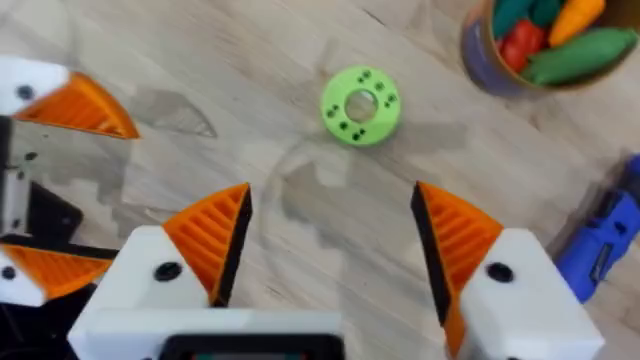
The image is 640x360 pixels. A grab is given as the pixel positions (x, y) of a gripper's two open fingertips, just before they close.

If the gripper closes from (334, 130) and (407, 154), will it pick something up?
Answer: No

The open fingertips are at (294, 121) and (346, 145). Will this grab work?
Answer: No

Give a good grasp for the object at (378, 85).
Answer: [[316, 107], [387, 139]]

